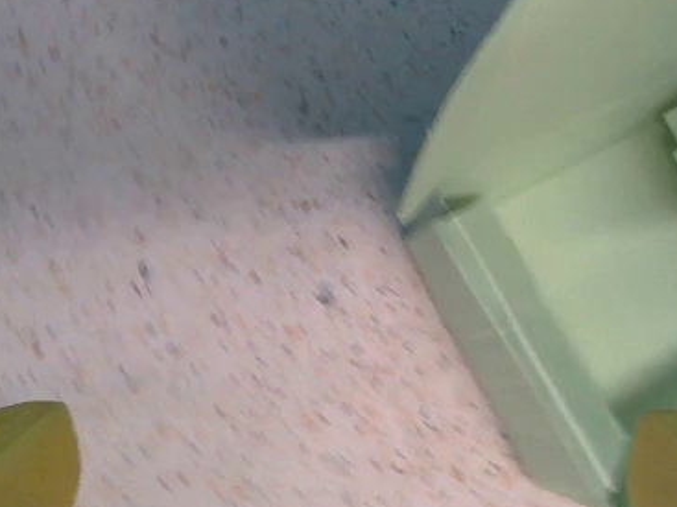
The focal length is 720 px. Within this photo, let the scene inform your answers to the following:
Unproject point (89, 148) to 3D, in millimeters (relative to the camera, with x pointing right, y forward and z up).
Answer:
(-87, 249, 37)

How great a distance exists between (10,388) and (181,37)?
0.444 feet

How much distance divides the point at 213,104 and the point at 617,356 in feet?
0.608

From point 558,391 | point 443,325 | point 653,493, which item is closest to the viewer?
point 653,493

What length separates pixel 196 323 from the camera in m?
0.249

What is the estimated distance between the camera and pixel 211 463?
0.796 feet

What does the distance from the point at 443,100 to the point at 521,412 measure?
0.124 meters

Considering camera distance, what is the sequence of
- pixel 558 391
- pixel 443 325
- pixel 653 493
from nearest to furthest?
pixel 653 493 < pixel 558 391 < pixel 443 325

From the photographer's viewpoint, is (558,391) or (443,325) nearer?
(558,391)

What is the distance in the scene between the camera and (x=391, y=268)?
270 millimetres

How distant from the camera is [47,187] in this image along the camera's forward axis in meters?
0.244

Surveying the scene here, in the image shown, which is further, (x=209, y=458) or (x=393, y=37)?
(x=393, y=37)

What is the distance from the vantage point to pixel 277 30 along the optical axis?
0.275m

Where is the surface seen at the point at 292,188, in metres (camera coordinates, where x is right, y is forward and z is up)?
(-0.017, 0.266, 0.024)

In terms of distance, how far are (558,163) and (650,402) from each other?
0.100 metres

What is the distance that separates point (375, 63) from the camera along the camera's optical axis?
284mm

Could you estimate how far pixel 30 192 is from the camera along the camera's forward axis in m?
0.242

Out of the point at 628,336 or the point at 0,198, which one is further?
the point at 628,336

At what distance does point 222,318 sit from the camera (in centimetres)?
25.2

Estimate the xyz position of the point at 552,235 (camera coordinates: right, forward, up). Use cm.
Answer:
(8.6, 29.0, 0.8)

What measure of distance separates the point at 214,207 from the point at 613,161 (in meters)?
0.170

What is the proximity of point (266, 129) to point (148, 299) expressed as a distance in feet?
0.246

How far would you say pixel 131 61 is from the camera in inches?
10.16
